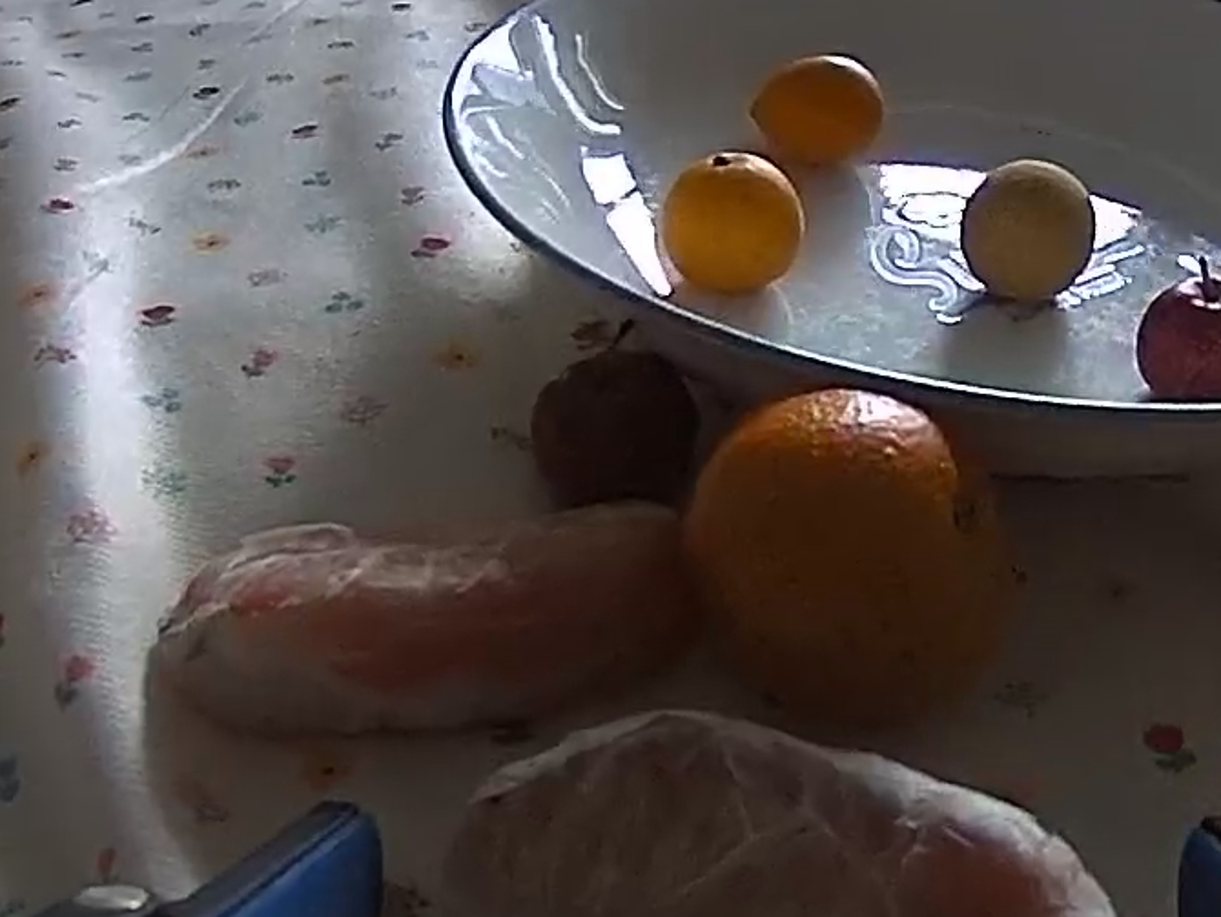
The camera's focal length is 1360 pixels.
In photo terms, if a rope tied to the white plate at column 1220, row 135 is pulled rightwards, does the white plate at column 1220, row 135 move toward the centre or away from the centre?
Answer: away from the centre
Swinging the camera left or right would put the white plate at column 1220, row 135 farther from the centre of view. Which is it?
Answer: left
